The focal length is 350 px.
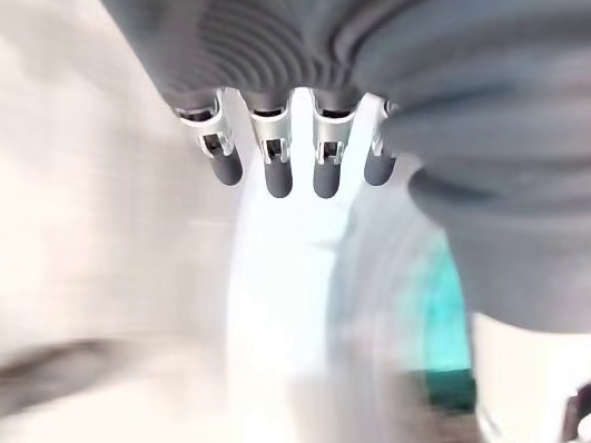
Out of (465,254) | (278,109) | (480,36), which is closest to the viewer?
(480,36)

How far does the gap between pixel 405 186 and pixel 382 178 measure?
0.059 metres

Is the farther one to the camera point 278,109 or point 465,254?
point 278,109

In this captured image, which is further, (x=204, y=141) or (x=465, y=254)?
(x=204, y=141)

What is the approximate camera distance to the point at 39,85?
352 millimetres

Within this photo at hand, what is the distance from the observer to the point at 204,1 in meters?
0.066

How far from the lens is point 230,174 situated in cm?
17.4

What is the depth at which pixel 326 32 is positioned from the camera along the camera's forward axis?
67 millimetres

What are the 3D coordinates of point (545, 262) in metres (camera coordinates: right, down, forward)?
(0.044, 0.007, 0.060)

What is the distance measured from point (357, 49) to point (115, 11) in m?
0.047

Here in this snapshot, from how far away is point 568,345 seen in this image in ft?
0.249

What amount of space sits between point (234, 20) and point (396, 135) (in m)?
0.038

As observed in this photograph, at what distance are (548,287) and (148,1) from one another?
0.090m

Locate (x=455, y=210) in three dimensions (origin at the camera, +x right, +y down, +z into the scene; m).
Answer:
(0.030, -0.002, 0.065)

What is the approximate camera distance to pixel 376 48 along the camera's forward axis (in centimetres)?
6.4

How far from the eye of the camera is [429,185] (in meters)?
0.070

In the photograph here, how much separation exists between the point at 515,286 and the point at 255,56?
0.073 meters

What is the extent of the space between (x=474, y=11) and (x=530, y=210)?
0.103 feet

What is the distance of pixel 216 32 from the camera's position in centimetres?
7.4

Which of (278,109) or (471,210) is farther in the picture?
(278,109)

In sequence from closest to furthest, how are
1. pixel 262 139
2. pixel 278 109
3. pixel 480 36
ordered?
pixel 480 36, pixel 278 109, pixel 262 139

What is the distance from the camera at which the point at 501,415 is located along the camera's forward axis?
9.5cm

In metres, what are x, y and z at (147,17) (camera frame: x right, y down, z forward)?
(-0.028, -0.039, 0.071)
